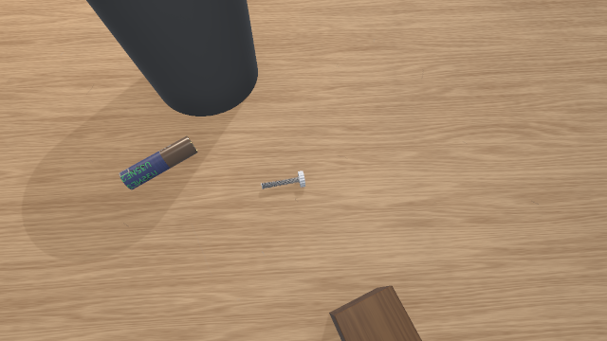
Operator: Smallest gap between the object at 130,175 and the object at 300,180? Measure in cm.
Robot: 6.9
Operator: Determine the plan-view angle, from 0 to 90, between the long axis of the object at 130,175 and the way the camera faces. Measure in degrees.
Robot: 55
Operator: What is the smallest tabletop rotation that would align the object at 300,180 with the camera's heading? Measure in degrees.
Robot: 79
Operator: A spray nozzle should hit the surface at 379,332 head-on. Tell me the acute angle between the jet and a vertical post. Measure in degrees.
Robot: 0
